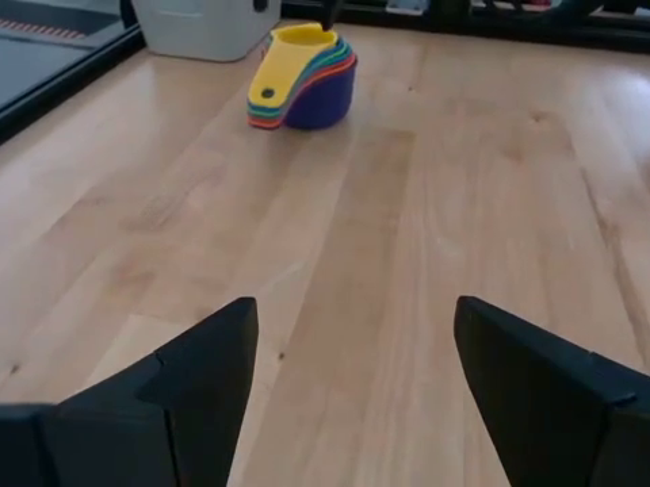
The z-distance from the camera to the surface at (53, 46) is 277cm.
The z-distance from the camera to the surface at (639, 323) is 25cm.
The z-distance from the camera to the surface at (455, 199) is 34cm.
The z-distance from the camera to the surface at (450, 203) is 33cm.
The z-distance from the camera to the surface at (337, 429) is 21cm.
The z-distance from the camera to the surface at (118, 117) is 42cm.
